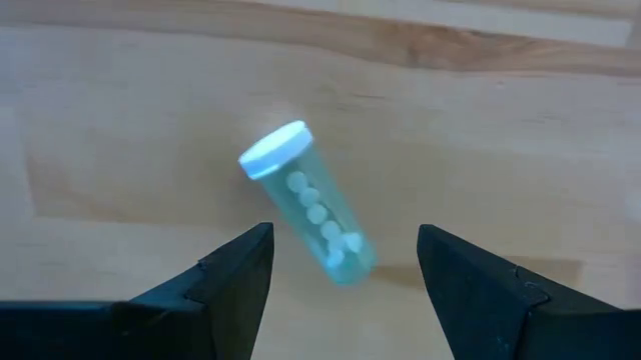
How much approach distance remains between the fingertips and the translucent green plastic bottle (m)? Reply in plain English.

0.014 m in the pointing direction.

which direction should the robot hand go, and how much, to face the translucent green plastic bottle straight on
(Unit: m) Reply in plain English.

About 0.010 m left and 0.002 m up.

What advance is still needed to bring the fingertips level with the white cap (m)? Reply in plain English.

Approximately 0.011 m.

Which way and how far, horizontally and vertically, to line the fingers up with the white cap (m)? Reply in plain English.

The offset is 0.023 m left and 0.030 m up.

